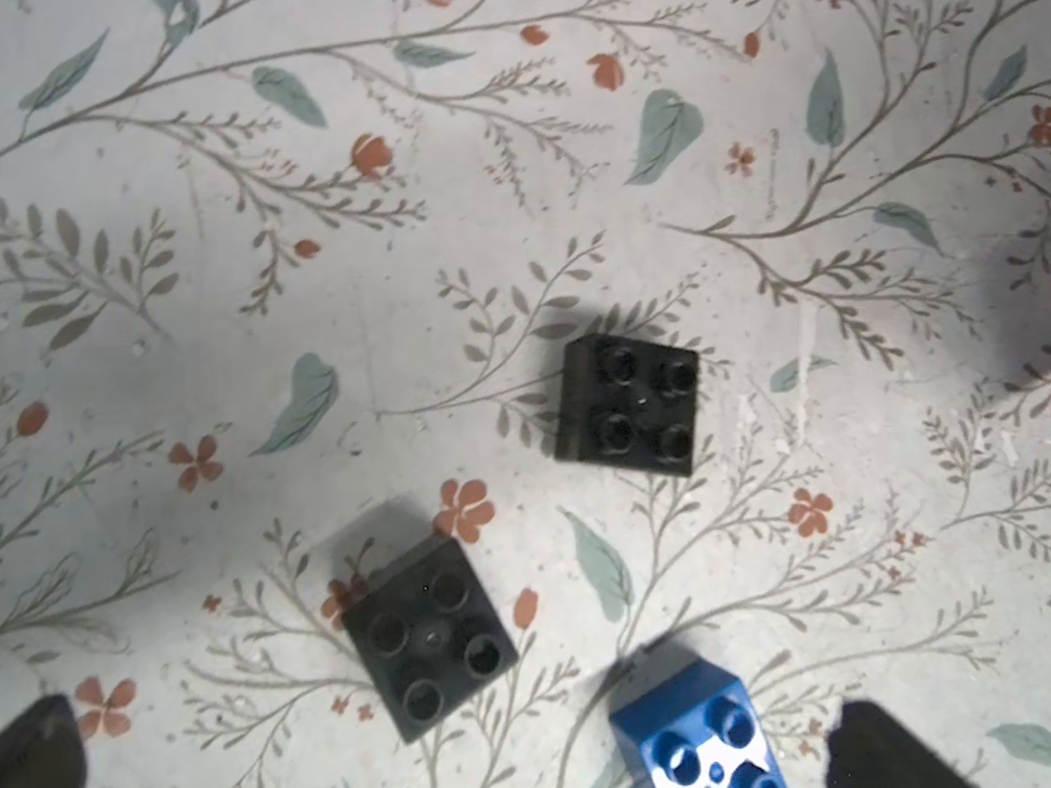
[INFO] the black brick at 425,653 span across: 3.1 centimeters.
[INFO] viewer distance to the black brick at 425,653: 16.6 centimeters.
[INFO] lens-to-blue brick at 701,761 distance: 17.3 centimeters.
